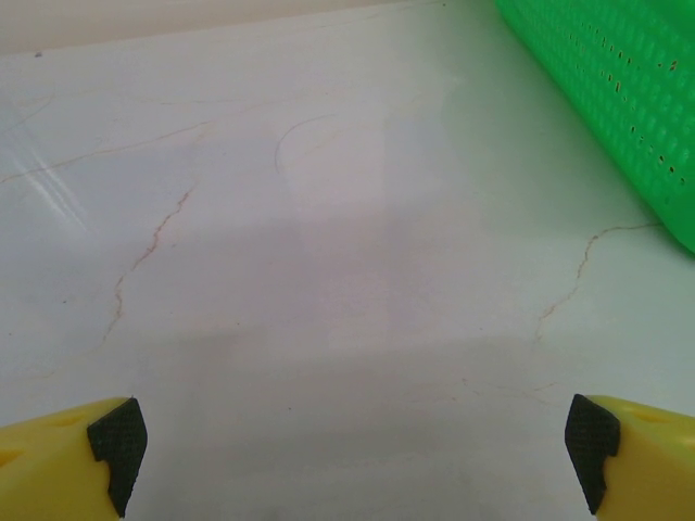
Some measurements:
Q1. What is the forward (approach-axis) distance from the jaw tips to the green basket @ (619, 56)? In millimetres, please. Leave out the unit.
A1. 137

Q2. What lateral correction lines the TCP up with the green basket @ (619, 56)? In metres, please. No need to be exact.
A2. 0.12 right

